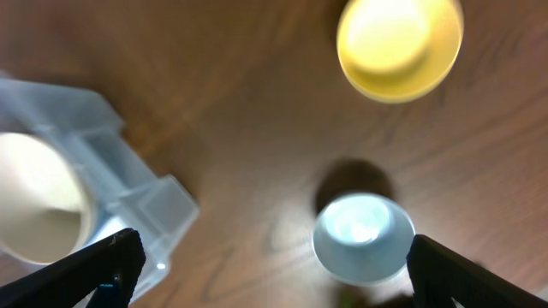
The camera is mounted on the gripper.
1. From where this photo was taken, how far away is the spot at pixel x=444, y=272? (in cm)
Close to 7.3 centimetres.
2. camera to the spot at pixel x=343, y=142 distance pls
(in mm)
Roughly 355 millimetres.
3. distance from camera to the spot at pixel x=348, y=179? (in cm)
About 36.5 centimetres from the camera.
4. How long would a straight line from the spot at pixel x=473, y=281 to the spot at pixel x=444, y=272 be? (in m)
They're about 0.010 metres apart.
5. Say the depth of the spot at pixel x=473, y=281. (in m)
It's 0.063 metres away.
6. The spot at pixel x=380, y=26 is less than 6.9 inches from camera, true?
nope
